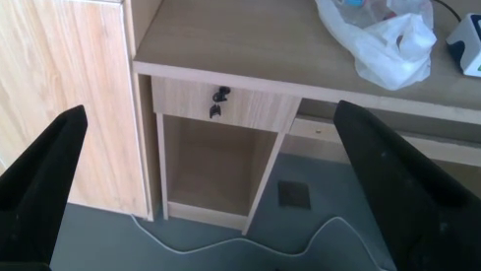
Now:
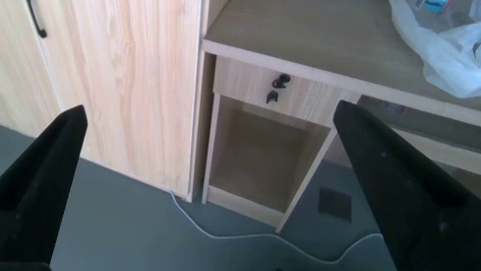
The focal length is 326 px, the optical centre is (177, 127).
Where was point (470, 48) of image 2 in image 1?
[394, 42]
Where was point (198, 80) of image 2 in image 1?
[136, 102]
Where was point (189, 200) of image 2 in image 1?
[150, 219]
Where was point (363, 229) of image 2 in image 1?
[325, 214]
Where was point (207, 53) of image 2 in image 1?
[140, 75]
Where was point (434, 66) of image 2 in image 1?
[364, 61]
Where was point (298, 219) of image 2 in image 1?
[261, 217]
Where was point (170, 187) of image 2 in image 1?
[129, 210]
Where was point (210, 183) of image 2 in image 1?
[169, 200]
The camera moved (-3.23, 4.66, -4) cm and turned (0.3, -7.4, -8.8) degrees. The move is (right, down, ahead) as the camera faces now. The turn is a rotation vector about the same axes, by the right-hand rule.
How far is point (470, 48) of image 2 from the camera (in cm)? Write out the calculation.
In image 1: (394, 42)
Lens distortion: small
Without the rotation = (394, 42) rotated by (-0.3, 7.4, 8.8) degrees = (472, 76)
Disparity in y = 76 - 48 = 28 px
Pixels from centre = 76 - 127 = -51 px
Depth = (focal length · move down - pixels from centre · move ahead) / disparity = (326 · 4.66 - (-51) · (-4)) / 28 = (1519.16 - 204) / 28 = 1315.16 / 28 = 47.0 cm
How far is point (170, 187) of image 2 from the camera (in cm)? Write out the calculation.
In image 1: (129, 210)
Lens distortion: small
Without the rotation = (129, 210) rotated by (-0.3, 7.4, 8.8) degrees = (159, 206)
Disparity in y = 206 - 187 = 19 px
Pixels from centre = 206 - 127 = 79 px
Depth = (focal length · move down - pixels from centre · move ahead) / disparity = (326 · 4.66 - 79 · (-4)) / 19 = (1519.16 - (-316)) / 19 = 1835.16 / 19 = 96.6 cm
